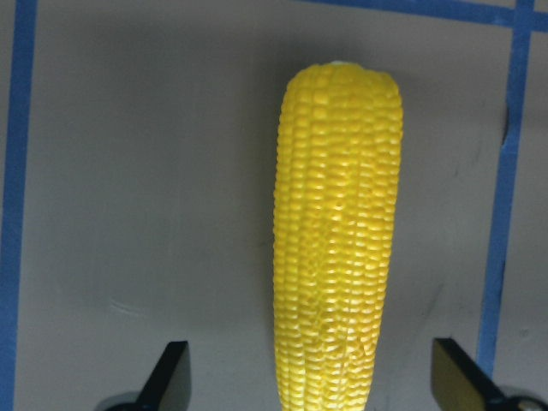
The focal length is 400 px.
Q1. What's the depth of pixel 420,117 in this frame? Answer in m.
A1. 0.196 m

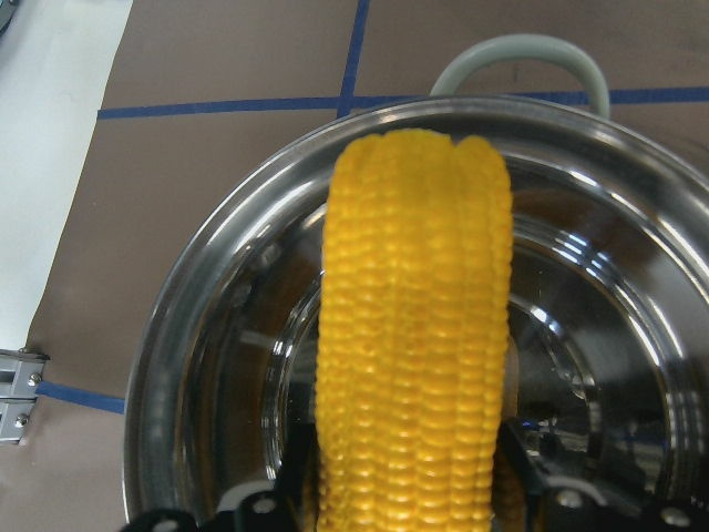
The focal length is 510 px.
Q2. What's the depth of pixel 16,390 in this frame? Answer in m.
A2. 0.381 m

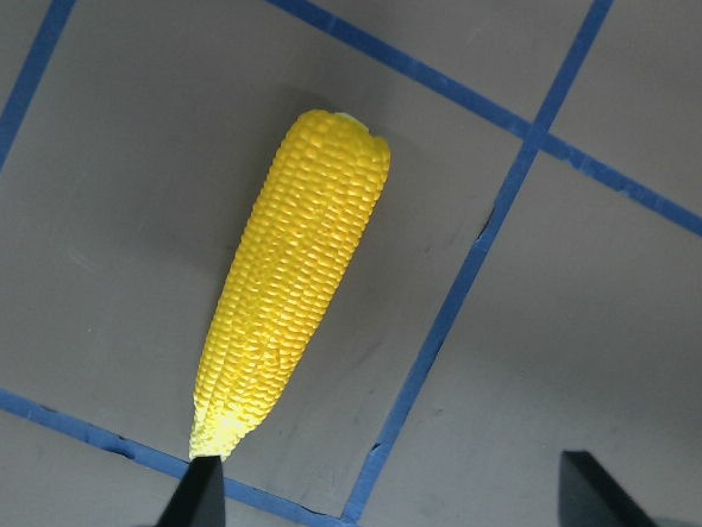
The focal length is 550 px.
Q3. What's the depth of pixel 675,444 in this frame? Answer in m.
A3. 0.327 m

